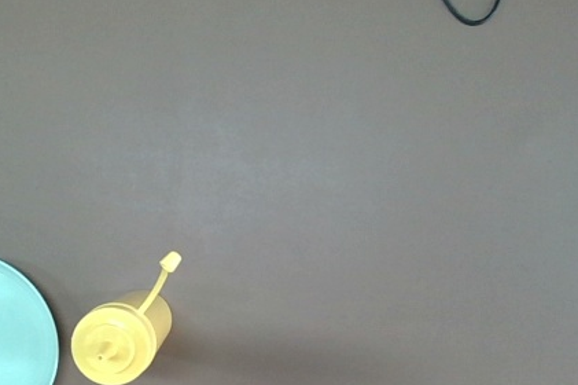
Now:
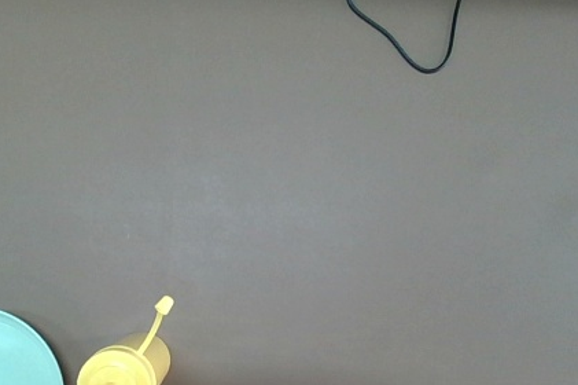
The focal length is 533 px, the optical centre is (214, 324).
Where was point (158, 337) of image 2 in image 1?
[161, 296]
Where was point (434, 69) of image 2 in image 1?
[479, 21]
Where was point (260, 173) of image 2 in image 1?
[279, 126]
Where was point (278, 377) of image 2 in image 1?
[283, 346]
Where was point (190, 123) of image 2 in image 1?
[207, 65]
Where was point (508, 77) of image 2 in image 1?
[560, 34]
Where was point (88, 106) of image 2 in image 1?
[97, 40]
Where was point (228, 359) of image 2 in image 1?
[233, 324]
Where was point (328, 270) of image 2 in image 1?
[345, 235]
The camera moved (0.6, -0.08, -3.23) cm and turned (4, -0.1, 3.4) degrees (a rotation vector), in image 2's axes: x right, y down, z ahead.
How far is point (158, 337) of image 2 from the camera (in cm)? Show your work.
Same point in image 1: (161, 296)
Lens distortion: small
Without the rotation = (161, 296) rotated by (-4, 0.1, -3.4) degrees = (162, 336)
Parallax in x = 162 - 158 = 4 px, too small to triangulate
Depth by eye: about 59.5 cm
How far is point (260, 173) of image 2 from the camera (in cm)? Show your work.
Same point in image 1: (279, 126)
Lens distortion: small
Without the rotation = (279, 126) rotated by (-4, 0.1, -3.4) degrees = (268, 164)
Parallax in y = 164 - 173 = -9 px, too small to triangulate
Depth by eye: about 58.2 cm
